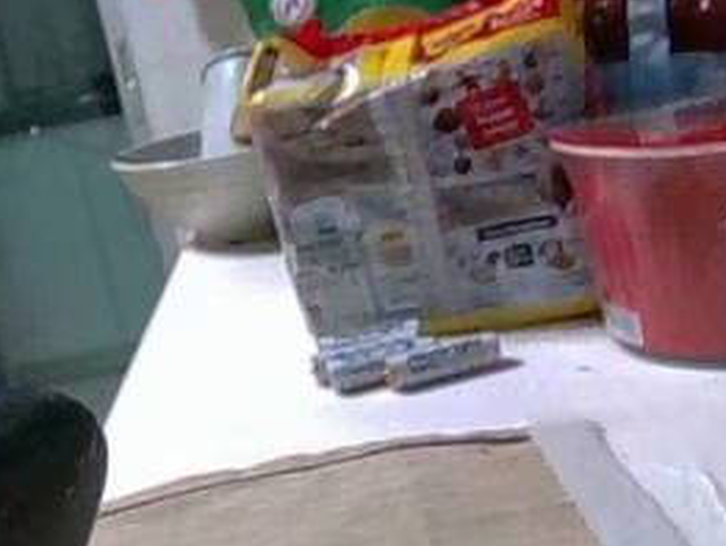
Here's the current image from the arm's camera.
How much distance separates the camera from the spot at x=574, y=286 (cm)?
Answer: 48.3
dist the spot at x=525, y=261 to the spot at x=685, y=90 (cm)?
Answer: 10.6
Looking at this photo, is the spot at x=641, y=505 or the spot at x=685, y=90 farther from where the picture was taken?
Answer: spot at x=685, y=90
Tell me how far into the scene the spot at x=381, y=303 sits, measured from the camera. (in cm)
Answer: 50.1
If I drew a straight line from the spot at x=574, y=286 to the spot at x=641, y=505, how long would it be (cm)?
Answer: 17.2
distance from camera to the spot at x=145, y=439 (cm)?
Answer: 44.0
